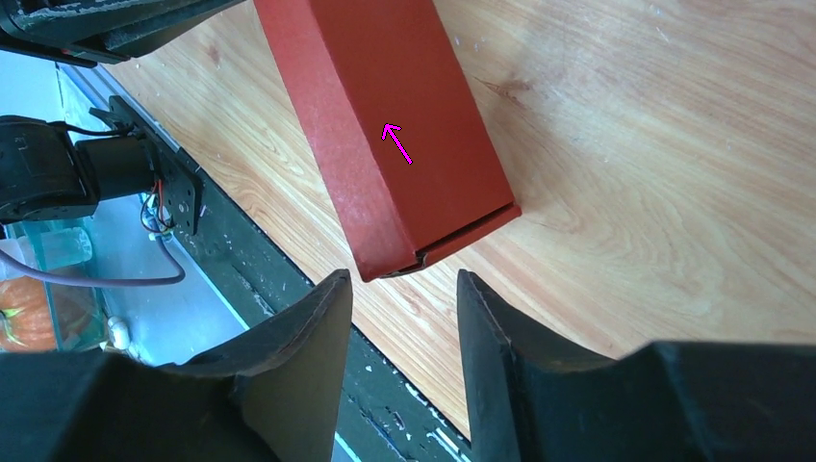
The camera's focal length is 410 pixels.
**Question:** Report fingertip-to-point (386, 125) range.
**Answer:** 5.8 centimetres

